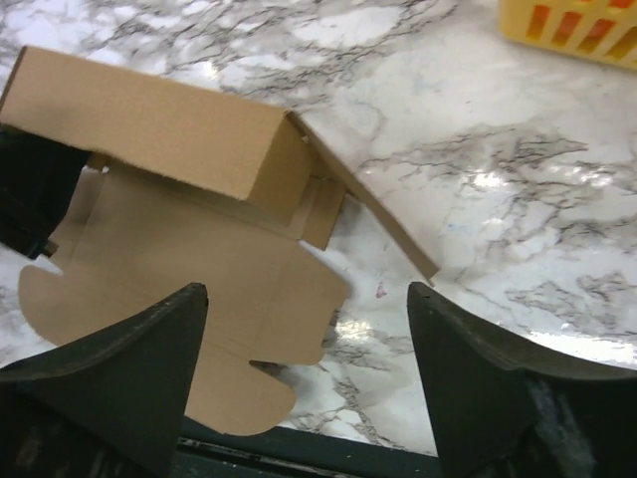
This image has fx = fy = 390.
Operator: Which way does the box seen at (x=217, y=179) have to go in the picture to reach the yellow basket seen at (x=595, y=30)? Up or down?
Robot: Up
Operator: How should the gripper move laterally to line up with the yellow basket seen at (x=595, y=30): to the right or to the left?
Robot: Right
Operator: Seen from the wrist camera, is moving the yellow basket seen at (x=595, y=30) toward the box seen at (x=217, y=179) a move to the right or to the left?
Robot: Left
